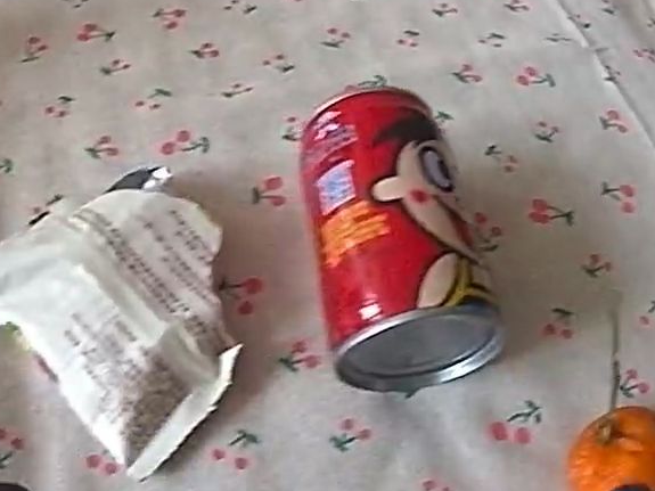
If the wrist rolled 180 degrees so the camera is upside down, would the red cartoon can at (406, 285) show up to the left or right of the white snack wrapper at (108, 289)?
Left

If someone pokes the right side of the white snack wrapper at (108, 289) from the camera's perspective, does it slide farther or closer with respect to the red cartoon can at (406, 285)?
Farther

